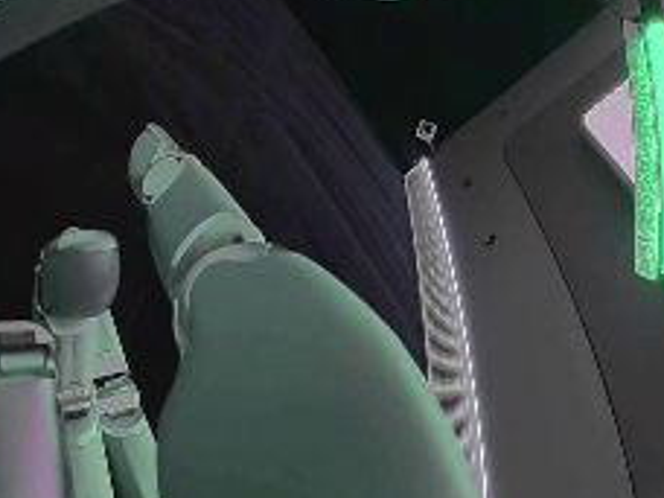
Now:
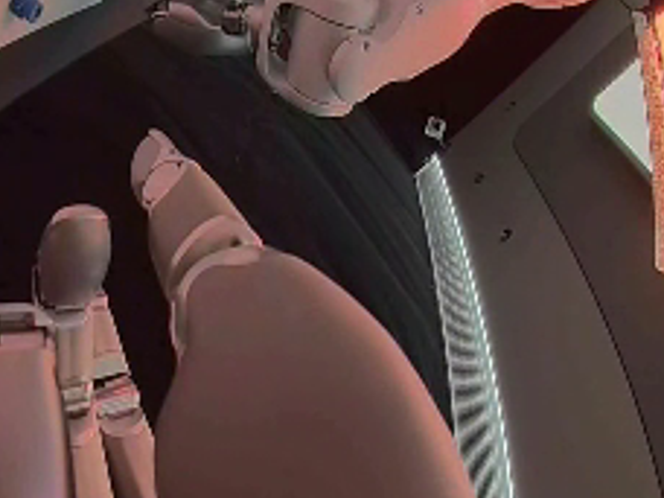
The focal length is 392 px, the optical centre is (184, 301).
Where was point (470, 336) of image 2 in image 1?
[451, 339]
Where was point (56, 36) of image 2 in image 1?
[43, 0]
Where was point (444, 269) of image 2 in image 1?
[428, 273]
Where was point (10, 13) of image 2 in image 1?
out of view
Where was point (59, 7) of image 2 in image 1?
out of view
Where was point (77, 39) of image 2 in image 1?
[64, 7]
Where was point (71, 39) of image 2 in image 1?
[58, 6]
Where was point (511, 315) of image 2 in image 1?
[492, 320]
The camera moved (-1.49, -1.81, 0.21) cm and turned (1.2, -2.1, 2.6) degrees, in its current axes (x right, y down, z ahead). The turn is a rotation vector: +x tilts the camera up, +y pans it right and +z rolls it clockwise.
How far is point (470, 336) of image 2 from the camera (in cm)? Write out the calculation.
Same point in image 1: (451, 339)
Lens distortion: too large to triangulate
Depth by eye ≈ 156.8 cm
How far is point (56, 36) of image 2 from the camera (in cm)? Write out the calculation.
Same point in image 1: (43, 0)
Lens distortion: too large to triangulate
Depth by eye ≈ 36.9 cm
